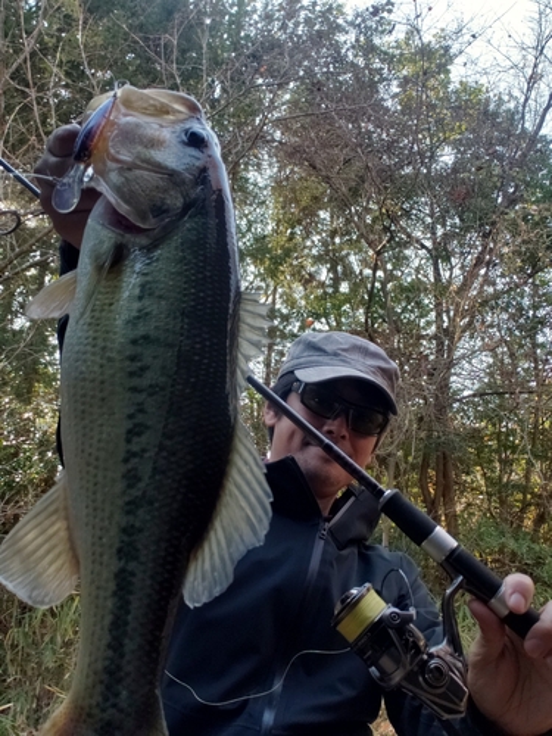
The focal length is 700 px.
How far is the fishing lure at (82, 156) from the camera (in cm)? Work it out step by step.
Endpoints: (114, 90), (59, 213)
Real size ≈ 7.2 cm
Size in pixels = sqrt((114 - 59)^2 + (213 - 90)^2) = 135 px
Distance = focal length * real size / size in pixels = 700 * 7.2 / 135 = 37.3 cm
